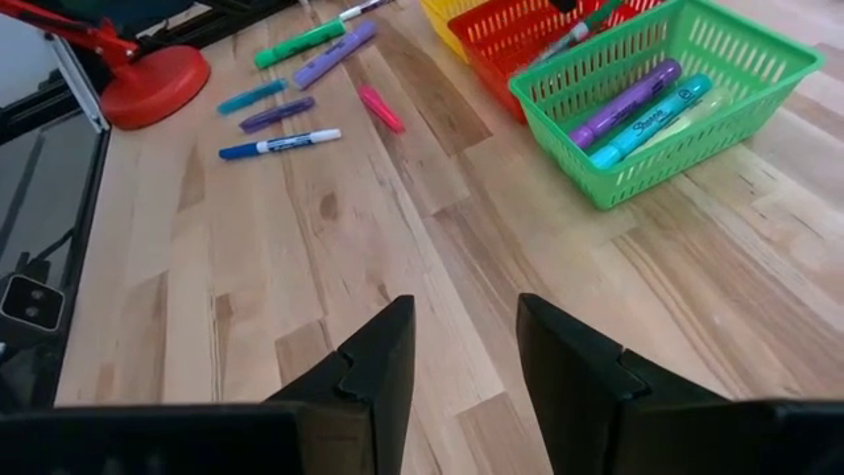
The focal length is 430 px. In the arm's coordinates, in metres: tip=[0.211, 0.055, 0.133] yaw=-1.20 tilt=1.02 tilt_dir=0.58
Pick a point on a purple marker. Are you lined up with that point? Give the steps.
Purple marker: pixel (311, 71)
Where the gripper would land if lowered straight down: (538, 431)
Gap right in the picture ≈ -0.196 m
Gap up in the picture ≈ 0.384 m
Picture right, in the arm's axes = (cos(yaw), sin(yaw)) = (cos(-1.20), sin(-1.20)) = (0.362, -0.932)
Picture up, in the arm's axes = (-sin(yaw), cos(yaw)) = (0.932, 0.362)
Move = gap right * picture right + gap up * picture up = -0.196 * (0.362, -0.932) + 0.384 * (0.932, 0.362) = (0.287, 0.322) m
Goal = tip + move = (0.211, 0.055) + (0.287, 0.322) = (0.498, 0.377) m
Distance to move = sqrt(0.287^2 + 0.322^2) = 0.431 m
Lined up (within 0.02 m)? 0.431 >= 0.02, so no
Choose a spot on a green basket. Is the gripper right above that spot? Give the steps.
Green basket: pixel (690, 31)
Where the gripper would land if lowered straight down: (538, 431)
Gap right in the picture ≈ 0.151 m
Gap up in the picture ≈ 0.256 m
Picture right, in the arm's axes = (cos(yaw), sin(yaw)) = (cos(-1.20), sin(-1.20)) = (0.362, -0.932)
Picture up, in the arm's axes = (-sin(yaw), cos(yaw)) = (0.932, 0.362)
Move = gap right * picture right + gap up * picture up = 0.151 * (0.362, -0.932) + 0.256 * (0.932, 0.362) = (0.293, -0.048) m
Goal = tip + move = (0.211, 0.055) + (0.293, -0.048) = (0.504, 0.007) m
Distance to move = sqrt(0.293^2 + (-0.048)^2) = 0.297 m
Lined up (within 0.02 m)? 0.297 >= 0.02, so no
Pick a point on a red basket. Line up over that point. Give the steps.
Red basket: pixel (505, 31)
Where the gripper would land if lowered straight down: (538, 431)
Gap right in the picture ≈ 0.022 m (measured in the arm's xy plane; from this camera angle, the point appears left of the landing spot)
Gap up in the picture ≈ 0.337 m
Picture right, in the arm's axes = (cos(yaw), sin(yaw)) = (cos(-1.20), sin(-1.20)) = (0.362, -0.932)
Picture up, in the arm's axes = (-sin(yaw), cos(yaw)) = (0.932, 0.362)
Move = gap right * picture right + gap up * picture up = 0.022 * (0.362, -0.932) + 0.337 * (0.932, 0.362) = (0.322, 0.101) m
Goal = tip + move = (0.211, 0.055) + (0.322, 0.101) = (0.533, 0.156) m
Distance to move = sqrt(0.322^2 + 0.101^2) = 0.337 m
Lined up before moving (within 0.02 m)? 0.337 >= 0.02, so no
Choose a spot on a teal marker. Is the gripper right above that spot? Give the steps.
Teal marker: pixel (654, 119)
Where the gripper would land if lowered straight down: (538, 431)
Gap right in the picture ≈ 0.110 m
Gap up in the picture ≈ 0.194 m
Picture right, in the arm's axes = (cos(yaw), sin(yaw)) = (cos(-1.20), sin(-1.20)) = (0.362, -0.932)
Picture up, in the arm's axes = (-sin(yaw), cos(yaw)) = (0.932, 0.362)
Move = gap right * picture right + gap up * picture up = 0.110 * (0.362, -0.932) + 0.194 * (0.932, 0.362) = (0.221, -0.032) m
Goal = tip + move = (0.211, 0.055) + (0.221, -0.032) = (0.432, 0.023) m
Distance to move = sqrt(0.221^2 + (-0.032)^2) = 0.223 m
Lined up (within 0.02 m)? 0.223 >= 0.02, so no
